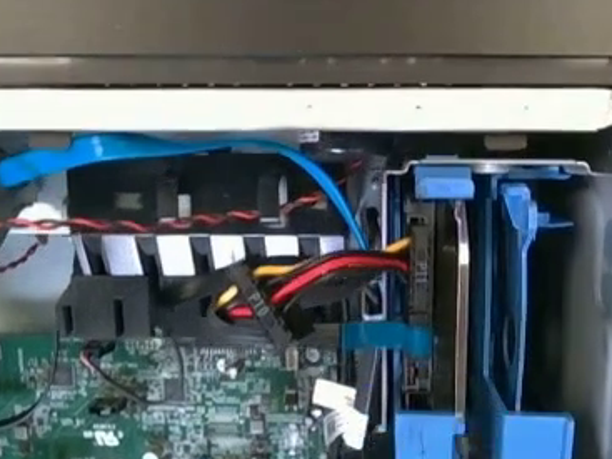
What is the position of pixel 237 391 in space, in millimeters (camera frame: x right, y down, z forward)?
(-36, 85, 346)

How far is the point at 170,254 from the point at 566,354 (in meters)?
0.15

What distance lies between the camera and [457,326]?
0.646 ft

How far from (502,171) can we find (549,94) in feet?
0.10

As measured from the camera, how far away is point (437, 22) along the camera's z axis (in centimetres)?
16.9

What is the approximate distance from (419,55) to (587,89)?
4.5 centimetres

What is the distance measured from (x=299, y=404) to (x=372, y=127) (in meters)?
0.21

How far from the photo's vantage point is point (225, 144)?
0.20m

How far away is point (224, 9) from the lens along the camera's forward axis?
174mm

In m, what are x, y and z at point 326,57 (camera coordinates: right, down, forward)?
(0.006, -0.044, 0.173)

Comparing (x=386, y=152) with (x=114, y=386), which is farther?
(x=114, y=386)

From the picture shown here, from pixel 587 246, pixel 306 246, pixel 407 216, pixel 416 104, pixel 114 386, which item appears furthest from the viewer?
pixel 114 386

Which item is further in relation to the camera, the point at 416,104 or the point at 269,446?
the point at 269,446

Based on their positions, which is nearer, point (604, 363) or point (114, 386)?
point (604, 363)

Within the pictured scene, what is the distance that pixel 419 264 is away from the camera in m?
0.19

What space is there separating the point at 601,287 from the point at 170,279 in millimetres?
160

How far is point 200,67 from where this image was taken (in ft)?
0.58

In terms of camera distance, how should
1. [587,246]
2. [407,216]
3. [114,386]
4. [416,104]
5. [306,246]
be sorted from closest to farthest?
[416,104], [407,216], [587,246], [306,246], [114,386]

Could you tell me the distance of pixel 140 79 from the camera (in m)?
0.18

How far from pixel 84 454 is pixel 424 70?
290 mm

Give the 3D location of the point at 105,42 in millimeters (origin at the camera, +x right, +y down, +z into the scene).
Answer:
(-51, -48, 178)

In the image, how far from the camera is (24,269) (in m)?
0.36

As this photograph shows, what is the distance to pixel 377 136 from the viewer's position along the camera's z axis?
198mm
